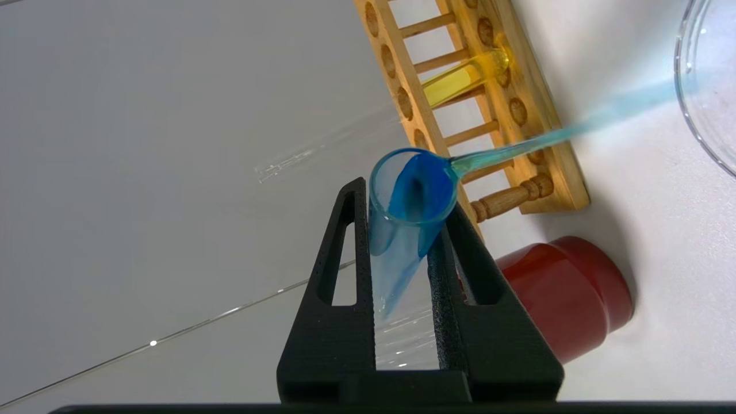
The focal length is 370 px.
Question: At what distance from the camera does the dish at (689, 103) appear?
Answer: about 123 mm

Question: At what distance from the camera does the thin blue stream at (552, 138) appear?
Answer: about 236 mm

Question: At what distance from the camera does the surface at (512, 83) appear?
Answer: about 249 mm

Question: At what distance from the camera does the surface at (92, 282) appear?
Answer: about 401 mm

Question: At what distance from the camera does the surface at (209, 19) appear?
Answer: about 428 mm

Question: At what distance from the camera does the surface at (624, 356) appear?
Answer: about 263 mm

Question: From where this photo was taken, how far away is the surface at (231, 311)?
Answer: about 417 mm

Question: What's the camera depth reading for the surface at (147, 165)?
Answer: about 413 mm

